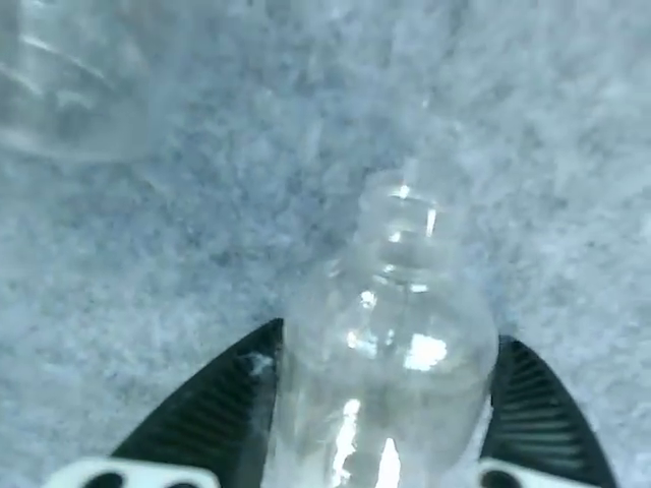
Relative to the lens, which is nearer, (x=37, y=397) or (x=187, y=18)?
(x=187, y=18)

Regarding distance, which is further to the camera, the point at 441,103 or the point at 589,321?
the point at 589,321

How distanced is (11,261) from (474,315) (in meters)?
0.111

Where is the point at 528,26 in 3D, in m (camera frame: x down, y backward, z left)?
(-0.039, -0.083, -0.034)

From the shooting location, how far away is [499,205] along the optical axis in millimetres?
98

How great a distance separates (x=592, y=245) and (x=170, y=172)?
93mm

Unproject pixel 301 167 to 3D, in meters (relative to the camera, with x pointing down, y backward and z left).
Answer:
(-0.016, -0.096, 0.008)

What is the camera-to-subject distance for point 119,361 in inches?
4.88

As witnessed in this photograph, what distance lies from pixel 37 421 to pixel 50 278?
0.176 feet

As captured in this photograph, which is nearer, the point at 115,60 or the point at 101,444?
the point at 115,60

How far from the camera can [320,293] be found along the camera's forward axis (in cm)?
10.6

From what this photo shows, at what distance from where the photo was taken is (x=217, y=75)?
3.53 inches

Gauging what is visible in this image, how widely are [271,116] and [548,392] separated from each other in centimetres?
7.8

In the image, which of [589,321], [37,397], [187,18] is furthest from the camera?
[37,397]

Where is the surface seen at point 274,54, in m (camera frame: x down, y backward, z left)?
(-0.036, -0.087, 0.012)

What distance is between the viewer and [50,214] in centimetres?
10.5

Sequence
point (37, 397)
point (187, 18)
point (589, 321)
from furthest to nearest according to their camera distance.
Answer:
point (37, 397)
point (589, 321)
point (187, 18)

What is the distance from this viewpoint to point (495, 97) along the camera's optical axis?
88 millimetres

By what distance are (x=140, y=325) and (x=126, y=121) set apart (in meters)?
0.052

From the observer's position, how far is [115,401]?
5.14 inches

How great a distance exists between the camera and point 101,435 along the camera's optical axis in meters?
0.137

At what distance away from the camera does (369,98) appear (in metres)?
0.090
